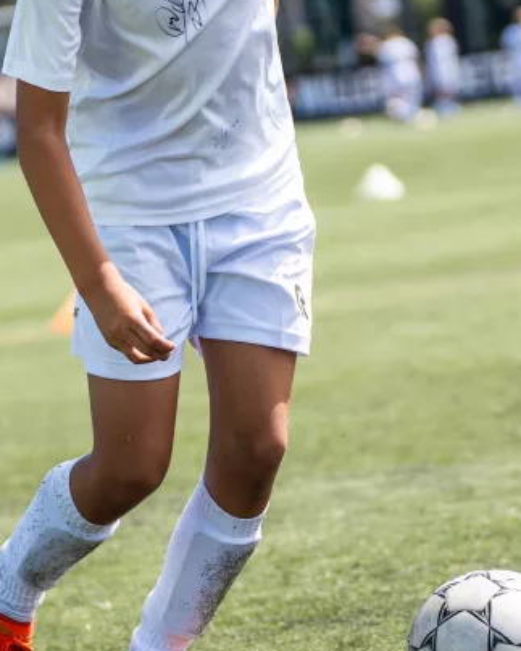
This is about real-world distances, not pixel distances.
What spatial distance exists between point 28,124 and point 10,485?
386cm

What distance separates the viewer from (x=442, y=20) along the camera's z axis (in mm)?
42383

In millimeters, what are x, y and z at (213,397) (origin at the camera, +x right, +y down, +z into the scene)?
(-97, 148, 3987)

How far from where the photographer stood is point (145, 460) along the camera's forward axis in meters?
3.93

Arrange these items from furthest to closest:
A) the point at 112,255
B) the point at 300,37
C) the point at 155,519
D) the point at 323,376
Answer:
the point at 300,37
the point at 323,376
the point at 155,519
the point at 112,255

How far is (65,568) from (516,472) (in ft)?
9.07

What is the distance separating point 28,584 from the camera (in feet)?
13.6

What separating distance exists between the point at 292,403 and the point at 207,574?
459cm

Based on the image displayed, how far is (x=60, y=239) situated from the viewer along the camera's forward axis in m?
3.69

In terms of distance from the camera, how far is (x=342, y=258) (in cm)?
1455

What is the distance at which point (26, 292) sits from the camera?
47.1ft

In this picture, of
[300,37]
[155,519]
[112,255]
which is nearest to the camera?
[112,255]

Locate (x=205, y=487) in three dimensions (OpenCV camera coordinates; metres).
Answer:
(-0.12, 0.34, 4.10)

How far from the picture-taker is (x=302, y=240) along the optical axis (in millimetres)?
4064

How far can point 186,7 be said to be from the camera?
12.6ft

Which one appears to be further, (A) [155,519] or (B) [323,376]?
(B) [323,376]

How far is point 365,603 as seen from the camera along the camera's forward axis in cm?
513

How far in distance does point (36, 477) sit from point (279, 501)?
4.02ft

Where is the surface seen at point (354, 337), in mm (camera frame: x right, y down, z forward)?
(503, 64, 10373)

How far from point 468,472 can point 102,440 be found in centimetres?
297

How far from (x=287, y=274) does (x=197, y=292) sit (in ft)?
0.63

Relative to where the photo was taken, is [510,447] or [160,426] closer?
[160,426]

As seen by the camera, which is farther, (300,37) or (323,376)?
(300,37)
